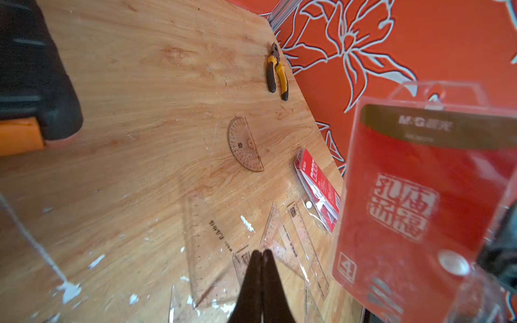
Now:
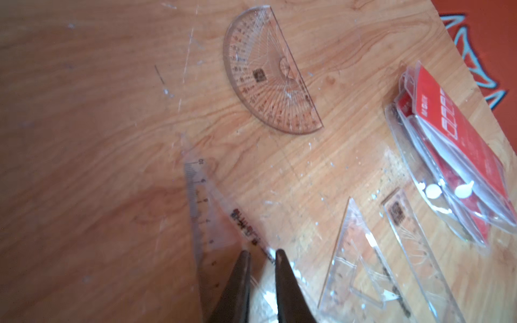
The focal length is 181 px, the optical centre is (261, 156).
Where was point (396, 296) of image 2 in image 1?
[291, 247]
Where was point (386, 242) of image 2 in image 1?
[288, 223]
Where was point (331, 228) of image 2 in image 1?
[266, 213]
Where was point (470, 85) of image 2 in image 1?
[330, 159]
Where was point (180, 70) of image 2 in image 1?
[212, 140]
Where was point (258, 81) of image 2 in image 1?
[239, 148]
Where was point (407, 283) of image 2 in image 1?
[296, 243]
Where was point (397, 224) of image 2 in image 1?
[293, 216]
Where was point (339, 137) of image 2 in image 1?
[270, 175]
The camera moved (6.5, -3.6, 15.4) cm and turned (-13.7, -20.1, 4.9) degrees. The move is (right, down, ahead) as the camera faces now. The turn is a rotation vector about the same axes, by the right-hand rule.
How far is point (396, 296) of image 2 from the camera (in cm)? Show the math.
Match in image 1: (291, 247)
Lens distortion: small, but non-square pixels can throw off triangulation
Estimated depth ≈ 13.4 cm
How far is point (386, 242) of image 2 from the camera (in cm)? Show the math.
Match in image 1: (288, 223)
Lens distortion: small
With the camera's turn undone = (288, 223) rotated by (13.7, 20.1, -4.9) degrees = (360, 176)
Shift in y = 176 − 242 = -66 px
Pixels from centre = 176 − 156 = 20 px
Depth = (focal length × move down − pixels from centre × move ahead) ÷ shift = (181 × (-3.6) − 20 × 15.4) ÷ (-66) = (-651.6 − 308) ÷ (-66) = -959.6 ÷ (-66) = 14.5 cm
